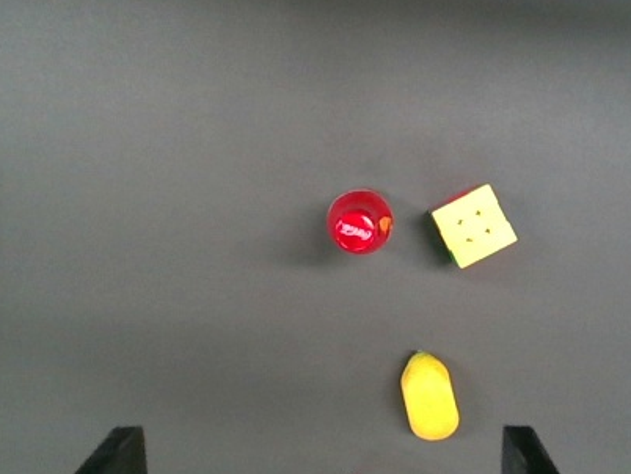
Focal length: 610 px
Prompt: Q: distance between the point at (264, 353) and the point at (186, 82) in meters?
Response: 0.275 metres

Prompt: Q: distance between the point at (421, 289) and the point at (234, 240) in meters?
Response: 0.188 metres

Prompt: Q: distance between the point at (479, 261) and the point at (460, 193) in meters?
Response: 0.068 metres

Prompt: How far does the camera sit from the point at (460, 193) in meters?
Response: 0.568 metres

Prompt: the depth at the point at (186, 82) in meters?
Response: 0.588 metres

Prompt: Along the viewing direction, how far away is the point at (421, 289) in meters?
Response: 0.584 metres

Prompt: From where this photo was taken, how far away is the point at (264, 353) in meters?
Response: 0.605 metres

